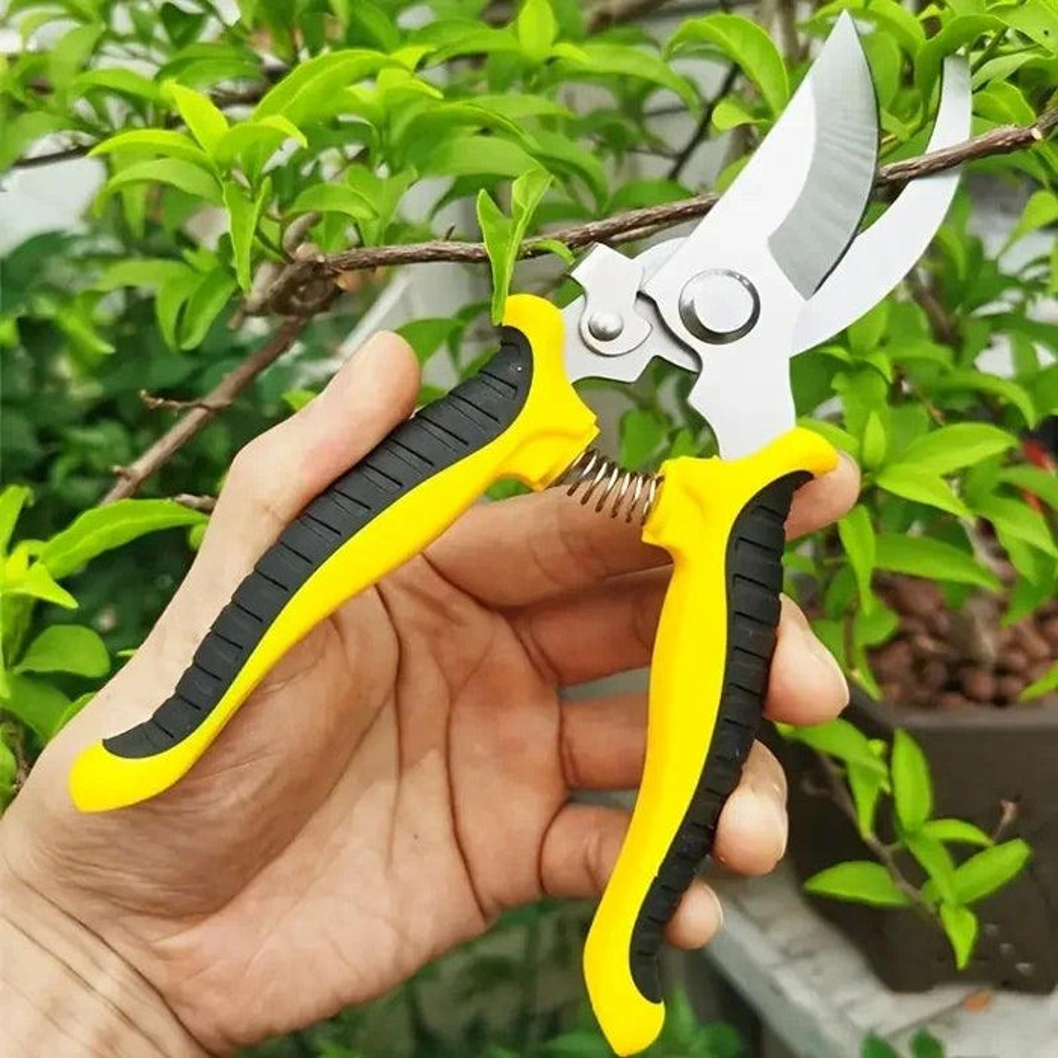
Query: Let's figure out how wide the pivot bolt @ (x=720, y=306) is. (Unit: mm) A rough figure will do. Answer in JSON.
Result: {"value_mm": 16}
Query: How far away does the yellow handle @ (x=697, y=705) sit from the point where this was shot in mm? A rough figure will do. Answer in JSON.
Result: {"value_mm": 317}
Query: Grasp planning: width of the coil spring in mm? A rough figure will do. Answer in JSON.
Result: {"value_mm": 10}
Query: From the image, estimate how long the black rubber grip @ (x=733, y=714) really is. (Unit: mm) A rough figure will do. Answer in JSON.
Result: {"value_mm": 100}
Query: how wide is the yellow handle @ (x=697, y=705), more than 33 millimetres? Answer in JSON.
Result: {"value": false}
